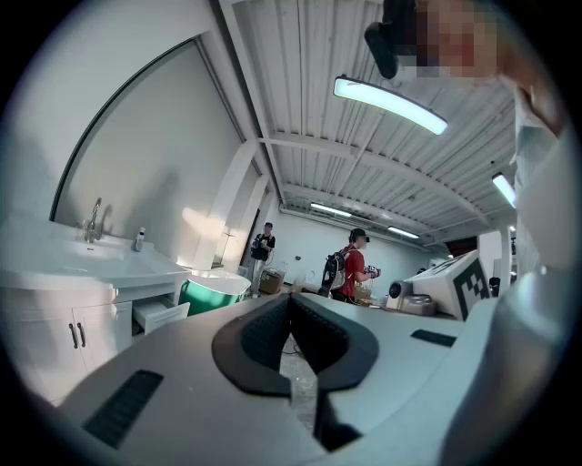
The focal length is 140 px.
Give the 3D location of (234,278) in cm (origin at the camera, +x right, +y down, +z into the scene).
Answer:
(-75.2, 66.8, 173.8)

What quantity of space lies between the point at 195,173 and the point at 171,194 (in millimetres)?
367

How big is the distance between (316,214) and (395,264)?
308.6 cm

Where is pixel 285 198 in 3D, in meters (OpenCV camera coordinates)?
(-0.105, -0.928, 4.136)

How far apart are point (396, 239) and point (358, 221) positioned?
4.604ft

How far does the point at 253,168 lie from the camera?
251.3cm

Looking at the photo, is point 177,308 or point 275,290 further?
point 275,290

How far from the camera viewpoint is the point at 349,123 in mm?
1444

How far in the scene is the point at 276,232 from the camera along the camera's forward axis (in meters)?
4.214

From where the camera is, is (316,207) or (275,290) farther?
(316,207)

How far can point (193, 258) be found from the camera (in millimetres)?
1499

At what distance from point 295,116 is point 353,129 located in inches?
32.05

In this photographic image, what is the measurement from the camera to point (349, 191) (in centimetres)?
302.4

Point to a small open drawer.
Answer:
[160, 313]

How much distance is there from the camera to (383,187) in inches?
94.87

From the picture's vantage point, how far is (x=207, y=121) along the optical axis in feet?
3.628

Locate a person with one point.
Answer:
(350, 272)

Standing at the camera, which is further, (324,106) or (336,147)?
(336,147)

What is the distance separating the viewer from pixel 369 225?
12.695 ft
